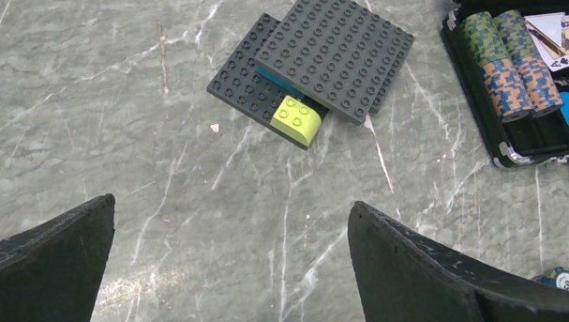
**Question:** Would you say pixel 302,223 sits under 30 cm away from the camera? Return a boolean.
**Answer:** False

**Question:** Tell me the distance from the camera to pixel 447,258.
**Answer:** Approx. 9.5 cm.

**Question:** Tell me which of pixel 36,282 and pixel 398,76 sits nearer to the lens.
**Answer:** Pixel 36,282.

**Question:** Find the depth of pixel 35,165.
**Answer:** Approx. 37.6 cm.

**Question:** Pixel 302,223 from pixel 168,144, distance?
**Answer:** Approx. 16.2 cm.

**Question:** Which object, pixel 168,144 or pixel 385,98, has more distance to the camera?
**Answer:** Pixel 385,98.

